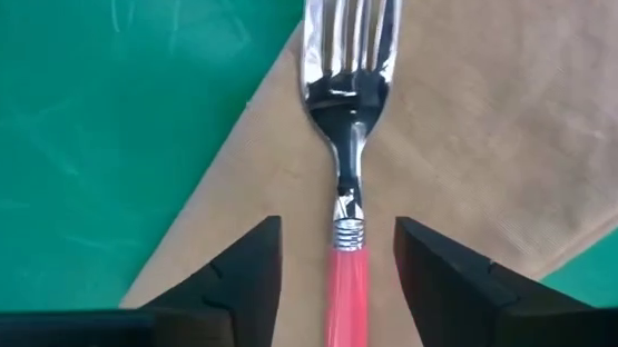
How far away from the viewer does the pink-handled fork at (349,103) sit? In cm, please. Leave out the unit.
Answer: 10.8
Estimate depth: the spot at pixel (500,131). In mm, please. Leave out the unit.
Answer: 111
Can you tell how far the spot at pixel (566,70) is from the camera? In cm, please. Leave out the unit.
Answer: 10.3
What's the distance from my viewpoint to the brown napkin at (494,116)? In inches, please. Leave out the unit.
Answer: 4.3
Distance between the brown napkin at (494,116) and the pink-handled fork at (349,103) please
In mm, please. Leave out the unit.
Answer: 45
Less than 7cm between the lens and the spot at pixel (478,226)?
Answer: no
